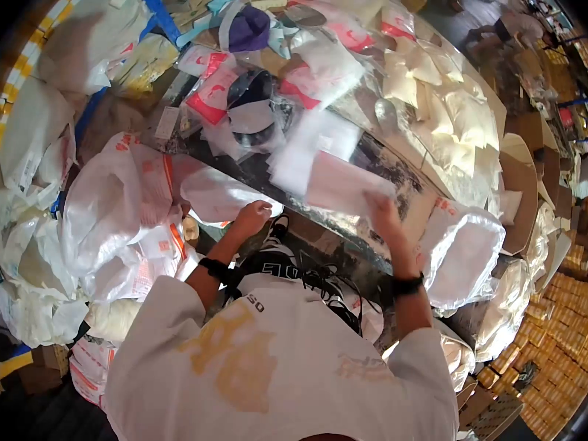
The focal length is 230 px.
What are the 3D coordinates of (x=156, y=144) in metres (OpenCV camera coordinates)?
(-0.518, -0.290, 0.702)

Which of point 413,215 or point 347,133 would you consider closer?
point 347,133

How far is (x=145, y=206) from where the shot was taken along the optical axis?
2.476 ft

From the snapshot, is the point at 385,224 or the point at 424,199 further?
the point at 424,199

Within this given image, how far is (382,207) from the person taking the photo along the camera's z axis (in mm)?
455

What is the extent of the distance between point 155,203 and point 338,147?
0.74 meters

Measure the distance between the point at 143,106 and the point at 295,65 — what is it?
24.79 inches

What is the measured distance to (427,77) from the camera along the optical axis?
0.63 m

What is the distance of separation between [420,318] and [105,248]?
868 millimetres

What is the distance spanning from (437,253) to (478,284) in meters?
0.22

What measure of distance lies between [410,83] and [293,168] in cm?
56.8

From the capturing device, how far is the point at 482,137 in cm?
66.9

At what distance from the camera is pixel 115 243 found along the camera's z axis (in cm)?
55.4

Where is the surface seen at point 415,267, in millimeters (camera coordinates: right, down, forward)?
(252, 96, 417)

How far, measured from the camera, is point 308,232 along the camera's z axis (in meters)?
1.50

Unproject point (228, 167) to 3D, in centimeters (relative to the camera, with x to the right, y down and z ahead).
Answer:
(-22.7, -18.3, 74.8)

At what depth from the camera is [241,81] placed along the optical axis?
25.00 inches

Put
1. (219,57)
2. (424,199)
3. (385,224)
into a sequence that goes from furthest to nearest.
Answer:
1. (424,199)
2. (219,57)
3. (385,224)

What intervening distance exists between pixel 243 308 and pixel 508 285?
4.823 ft

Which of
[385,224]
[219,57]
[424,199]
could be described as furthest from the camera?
[424,199]

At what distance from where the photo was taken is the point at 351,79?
2.221ft

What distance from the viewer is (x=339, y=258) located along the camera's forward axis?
1.51m

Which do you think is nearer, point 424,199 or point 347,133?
point 347,133
